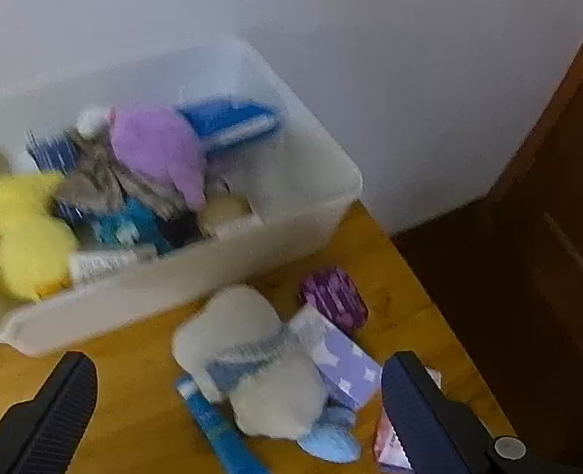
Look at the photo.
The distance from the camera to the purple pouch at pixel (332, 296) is 13.9 inches.
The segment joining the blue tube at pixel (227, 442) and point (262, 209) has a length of 8.6 inches.
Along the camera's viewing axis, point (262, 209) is 16.5 inches out.
